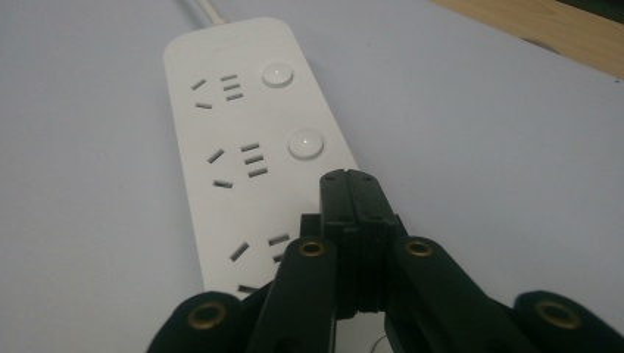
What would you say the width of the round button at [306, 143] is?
The round button at [306, 143] measures 1.4 cm across.
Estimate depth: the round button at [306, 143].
In this image, the depth of the round button at [306, 143] is roughly 13.3 cm.
